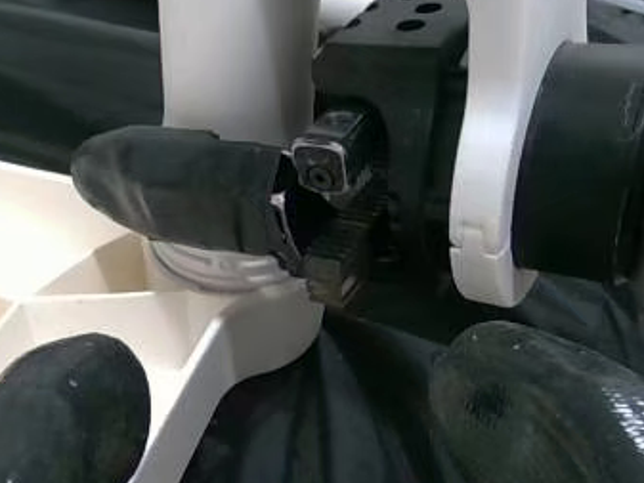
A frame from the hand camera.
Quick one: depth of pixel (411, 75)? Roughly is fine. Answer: Roughly 6 inches.
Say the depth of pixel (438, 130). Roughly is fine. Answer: Roughly 6 inches.
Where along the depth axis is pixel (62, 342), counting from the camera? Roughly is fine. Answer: Roughly 4 inches.
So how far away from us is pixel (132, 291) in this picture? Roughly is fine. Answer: Roughly 8 inches.
